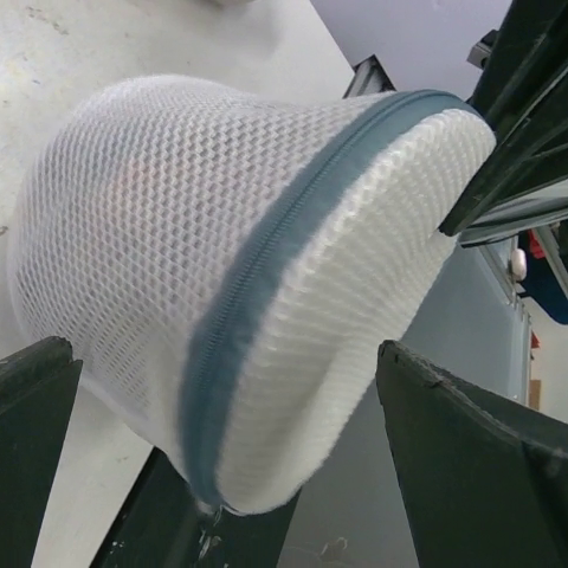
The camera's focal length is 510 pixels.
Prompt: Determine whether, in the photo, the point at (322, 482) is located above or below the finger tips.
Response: Below.

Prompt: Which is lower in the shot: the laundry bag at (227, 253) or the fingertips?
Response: The fingertips.

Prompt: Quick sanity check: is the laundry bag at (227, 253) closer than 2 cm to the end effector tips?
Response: No.

